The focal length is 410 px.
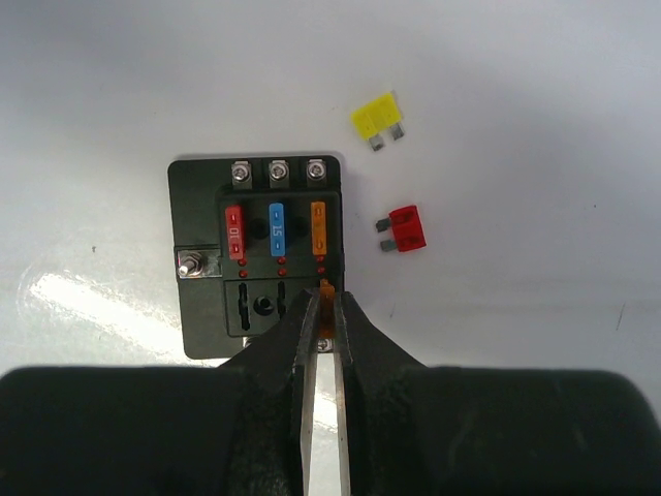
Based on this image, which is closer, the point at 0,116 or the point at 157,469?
the point at 157,469

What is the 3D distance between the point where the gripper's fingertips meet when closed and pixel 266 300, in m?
0.025

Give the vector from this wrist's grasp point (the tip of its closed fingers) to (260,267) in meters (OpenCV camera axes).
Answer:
(-0.023, -0.012, 0.009)

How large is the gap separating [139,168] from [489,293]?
16.4 cm

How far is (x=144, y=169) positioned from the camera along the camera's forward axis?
0.557ft

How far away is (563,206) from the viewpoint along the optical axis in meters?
0.183

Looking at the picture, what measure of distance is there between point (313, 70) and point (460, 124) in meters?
0.067

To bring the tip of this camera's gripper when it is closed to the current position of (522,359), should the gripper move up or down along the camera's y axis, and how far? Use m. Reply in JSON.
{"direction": "down", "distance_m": 0.034}

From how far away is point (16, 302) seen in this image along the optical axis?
17.5 centimetres

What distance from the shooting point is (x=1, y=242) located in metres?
0.171

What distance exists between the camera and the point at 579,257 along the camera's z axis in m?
0.187

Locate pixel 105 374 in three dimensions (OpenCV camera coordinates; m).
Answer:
(-0.019, 0.010, 0.033)

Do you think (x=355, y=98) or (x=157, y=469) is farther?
(x=355, y=98)

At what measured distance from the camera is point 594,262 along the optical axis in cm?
18.8

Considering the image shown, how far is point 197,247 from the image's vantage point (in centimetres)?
17.0

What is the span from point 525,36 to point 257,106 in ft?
0.385

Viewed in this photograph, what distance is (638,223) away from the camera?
0.613 feet

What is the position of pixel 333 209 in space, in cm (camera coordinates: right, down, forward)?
(0.0, -1.6, 15.8)

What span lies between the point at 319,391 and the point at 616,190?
16.5 cm

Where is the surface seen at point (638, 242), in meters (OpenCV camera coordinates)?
(0.143, -0.004, 0.188)

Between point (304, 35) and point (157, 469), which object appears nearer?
point (157, 469)

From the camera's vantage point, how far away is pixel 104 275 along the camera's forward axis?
0.175m

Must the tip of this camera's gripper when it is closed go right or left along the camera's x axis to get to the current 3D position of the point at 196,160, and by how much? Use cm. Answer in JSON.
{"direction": "left", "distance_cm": 5.1}

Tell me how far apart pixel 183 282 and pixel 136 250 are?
0.025 m

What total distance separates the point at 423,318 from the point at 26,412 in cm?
17.1
